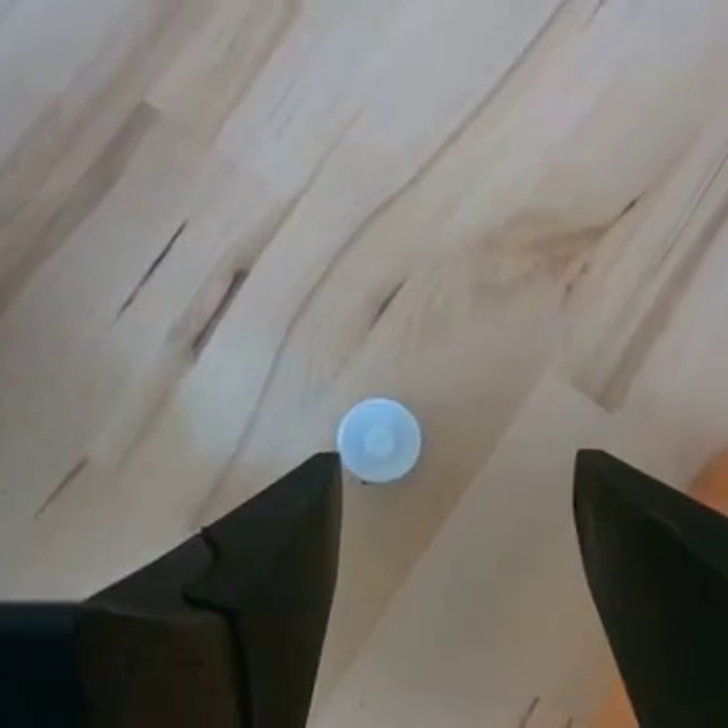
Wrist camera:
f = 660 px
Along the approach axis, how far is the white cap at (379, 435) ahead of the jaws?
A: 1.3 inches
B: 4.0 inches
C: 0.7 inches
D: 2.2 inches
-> D
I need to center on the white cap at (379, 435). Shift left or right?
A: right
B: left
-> B
